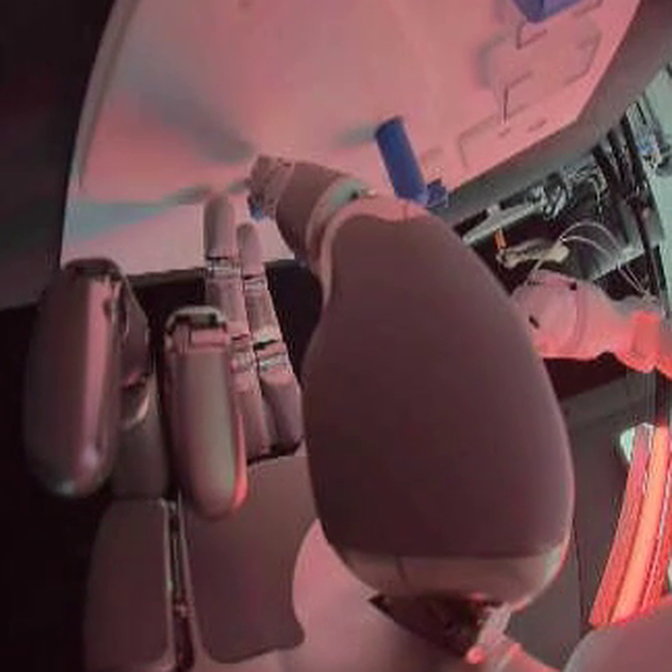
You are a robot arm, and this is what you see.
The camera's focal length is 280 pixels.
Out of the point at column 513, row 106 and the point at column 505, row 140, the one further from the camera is the point at column 505, row 140.
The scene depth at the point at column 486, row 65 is 11.3 centimetres.
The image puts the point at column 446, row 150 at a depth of 20.4 centimetres.
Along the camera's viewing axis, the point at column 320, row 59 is 8.0 centimetres out.
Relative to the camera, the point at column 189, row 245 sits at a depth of 18.7 centimetres.
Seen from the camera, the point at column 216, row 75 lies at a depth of 6.7 centimetres.
